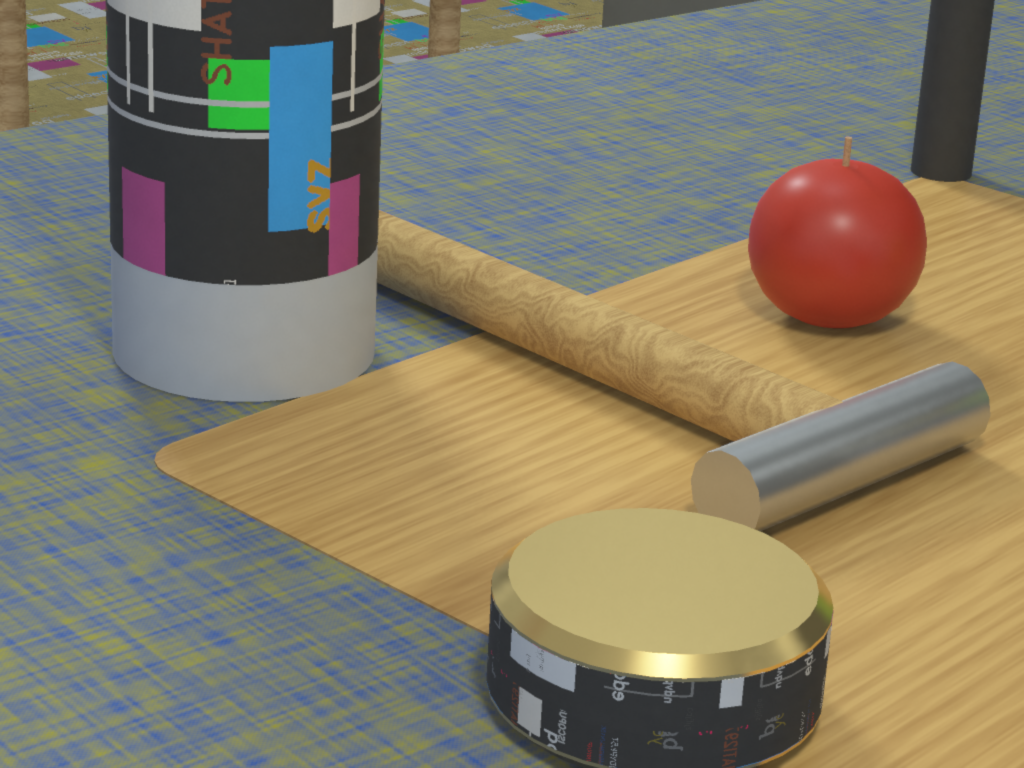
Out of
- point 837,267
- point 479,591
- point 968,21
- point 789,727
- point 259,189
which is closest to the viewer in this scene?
point 789,727

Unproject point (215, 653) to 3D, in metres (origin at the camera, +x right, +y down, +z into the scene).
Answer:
(-0.077, 0.070, 0.610)

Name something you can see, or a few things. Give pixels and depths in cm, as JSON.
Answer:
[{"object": "hammer", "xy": [700, 384], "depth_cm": 73.9}]

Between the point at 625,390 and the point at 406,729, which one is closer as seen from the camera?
the point at 406,729

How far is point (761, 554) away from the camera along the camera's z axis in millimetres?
598

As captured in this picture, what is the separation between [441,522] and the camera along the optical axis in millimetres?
684

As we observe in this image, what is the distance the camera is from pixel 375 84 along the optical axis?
0.748 metres

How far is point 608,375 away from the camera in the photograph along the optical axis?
2.519ft

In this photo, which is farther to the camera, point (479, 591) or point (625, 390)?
point (625, 390)

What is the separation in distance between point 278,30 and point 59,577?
0.181 metres

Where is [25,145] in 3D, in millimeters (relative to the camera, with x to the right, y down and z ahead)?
(-205, -100, 992)

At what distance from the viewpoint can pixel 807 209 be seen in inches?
31.95

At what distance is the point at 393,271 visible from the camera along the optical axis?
83.5 cm

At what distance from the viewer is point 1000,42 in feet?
4.040

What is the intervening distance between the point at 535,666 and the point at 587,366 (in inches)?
8.89

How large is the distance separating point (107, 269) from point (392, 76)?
0.289m

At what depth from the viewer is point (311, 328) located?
2.476 feet

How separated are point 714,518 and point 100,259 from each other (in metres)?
0.338
